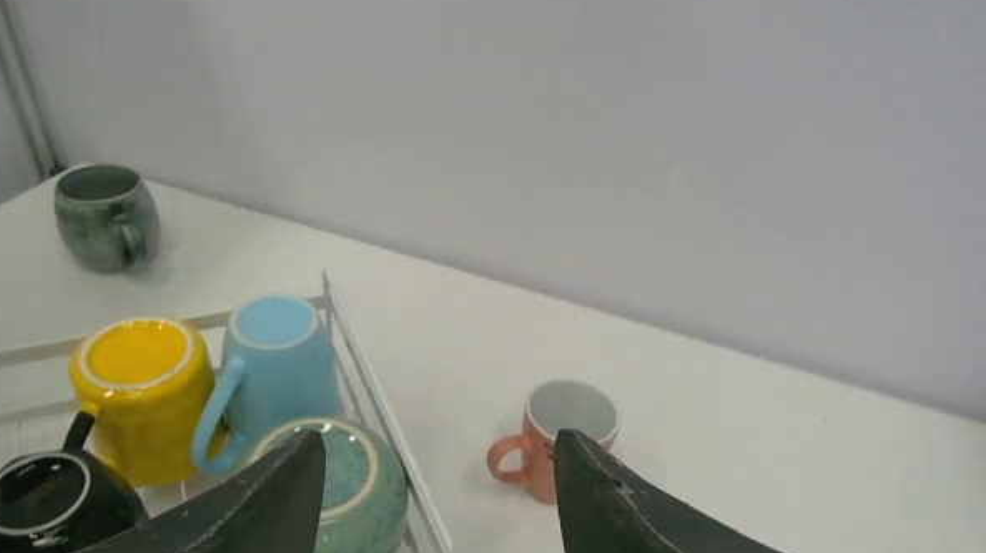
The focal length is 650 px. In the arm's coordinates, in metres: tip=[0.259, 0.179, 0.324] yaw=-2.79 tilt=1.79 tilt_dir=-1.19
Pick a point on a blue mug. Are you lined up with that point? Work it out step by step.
Blue mug: pixel (278, 354)
Spot straight below the gripper: below the picture
Offset right in the picture ≈ -0.085 m
Offset up in the picture ≈ 0.215 m
Picture right, in the arm's axes = (cos(yaw), sin(yaw)) = (cos(-2.79), sin(-2.79)) = (-0.939, -0.344)
Picture up, in the arm's axes = (-sin(yaw), cos(yaw)) = (0.344, -0.939)
Move = offset right · picture right + offset up · picture up = -0.085 · (-0.939, -0.344) + 0.215 · (0.344, -0.939) = (0.154, -0.173) m
New position = tip + move = (0.259, 0.179) + (0.154, -0.173) = (0.413, 0.006) m
Distance to move = √(0.154² + (-0.173)²) = 0.232 m
Lined up (within 0.02 m)? 0.232 ≥ 0.02, so no
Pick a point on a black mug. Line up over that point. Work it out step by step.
Black mug: pixel (52, 504)
Spot straight below the gripper: below the picture
Offset right in the picture ≈ -0.165 m
Offset up in the picture ≈ 0.090 m
Picture right, in the arm's axes = (cos(yaw), sin(yaw)) = (cos(-2.79), sin(-2.79)) = (-0.939, -0.344)
Picture up, in the arm's axes = (-sin(yaw), cos(yaw)) = (0.344, -0.939)
Move = offset right · picture right + offset up · picture up = -0.165 · (-0.939, -0.344) + 0.090 · (0.344, -0.939) = (0.186, -0.028) m
New position = tip + move = (0.259, 0.179) + (0.186, -0.028) = (0.445, 0.151) m
Distance to move = √(0.186² + (-0.028)²) = 0.188 m
Lined up before the move (within 0.02 m)? 0.188 ≥ 0.02, so no
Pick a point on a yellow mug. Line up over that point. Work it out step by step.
Yellow mug: pixel (142, 376)
Spot straight below the gripper: below the picture
Offset right in the picture ≈ -0.167 m
Offset up in the picture ≈ 0.202 m
Picture right, in the arm's axes = (cos(yaw), sin(yaw)) = (cos(-2.79), sin(-2.79)) = (-0.939, -0.344)
Picture up, in the arm's axes = (-sin(yaw), cos(yaw)) = (0.344, -0.939)
Move = offset right · picture right + offset up · picture up = -0.167 · (-0.939, -0.344) + 0.202 · (0.344, -0.939) = (0.226, -0.132) m
New position = tip + move = (0.259, 0.179) + (0.226, -0.132) = (0.485, 0.047) m
Distance to move = √(0.226² + (-0.132)²) = 0.262 m
Lined up before the move (within 0.02 m)? 0.262 ≥ 0.02, so no
